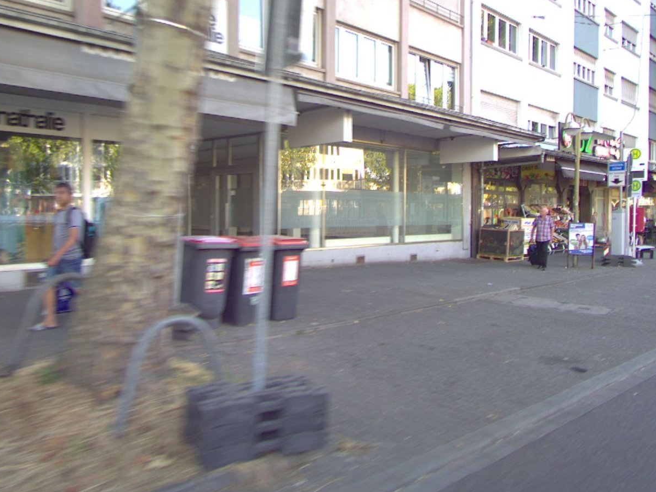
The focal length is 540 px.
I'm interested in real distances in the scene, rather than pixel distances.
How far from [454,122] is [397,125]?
6.03 feet

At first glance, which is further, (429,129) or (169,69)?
(429,129)

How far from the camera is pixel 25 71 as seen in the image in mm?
6046

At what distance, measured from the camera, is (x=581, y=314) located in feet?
27.9

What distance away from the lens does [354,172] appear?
21.4 meters

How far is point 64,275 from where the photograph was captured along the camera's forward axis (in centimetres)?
403

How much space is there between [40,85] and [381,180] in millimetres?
15345

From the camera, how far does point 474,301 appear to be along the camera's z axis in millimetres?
9391

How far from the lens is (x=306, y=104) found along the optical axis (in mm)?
11310

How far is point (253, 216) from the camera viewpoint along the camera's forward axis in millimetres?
12403

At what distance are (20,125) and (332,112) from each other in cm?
568

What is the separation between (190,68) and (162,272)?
134 cm

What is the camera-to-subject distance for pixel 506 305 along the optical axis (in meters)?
9.07

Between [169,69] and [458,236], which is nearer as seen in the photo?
[169,69]

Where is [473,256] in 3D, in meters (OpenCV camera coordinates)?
(4.52, 0.31, 17.46)

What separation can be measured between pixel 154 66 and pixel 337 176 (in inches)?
742

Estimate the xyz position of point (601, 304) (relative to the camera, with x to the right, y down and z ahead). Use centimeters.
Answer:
(453, 92, 943)

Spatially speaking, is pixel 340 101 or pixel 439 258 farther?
pixel 439 258

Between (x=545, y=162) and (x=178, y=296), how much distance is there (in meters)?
14.0

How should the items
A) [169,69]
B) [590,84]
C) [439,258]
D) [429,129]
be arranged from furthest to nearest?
1. [590,84]
2. [439,258]
3. [429,129]
4. [169,69]

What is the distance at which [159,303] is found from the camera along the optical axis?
755cm

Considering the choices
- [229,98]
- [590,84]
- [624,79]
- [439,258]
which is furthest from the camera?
[624,79]

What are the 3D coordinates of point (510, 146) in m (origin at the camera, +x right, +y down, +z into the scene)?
(5.60, -2.99, 17.05)
